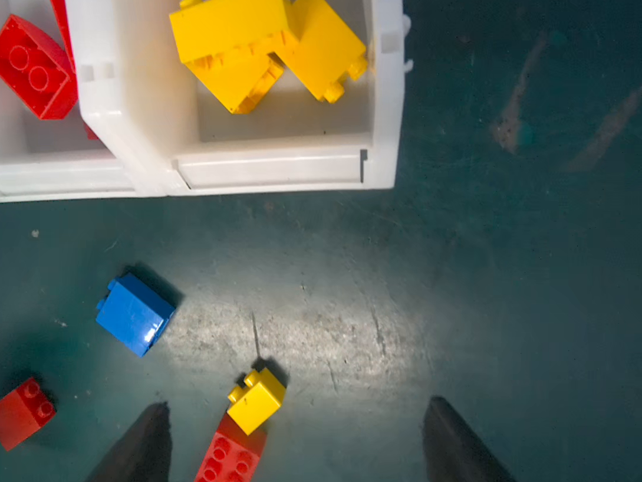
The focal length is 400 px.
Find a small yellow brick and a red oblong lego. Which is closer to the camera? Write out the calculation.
Small yellow brick: pixel (240, 26), depth ≈ 16.0 cm
Red oblong lego: pixel (32, 63), depth ≈ 22.4 cm
Depths: 16.0 < 22.4
Closer to the camera: small yellow brick
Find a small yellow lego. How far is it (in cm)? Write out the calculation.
Location: (256, 402)
Edge pixels: (232, 418), (277, 379)
Apparent size = √((277 − 232)² + (418 − 379)²) = 60 px
Actual size ≈ 3.6 cm
Depth = focal length × actual size / apparent size = 400 × 3.6 / 60 = 24.0 cm
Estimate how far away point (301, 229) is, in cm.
23.8
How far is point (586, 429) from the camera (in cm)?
22.6
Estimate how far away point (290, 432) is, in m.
0.260
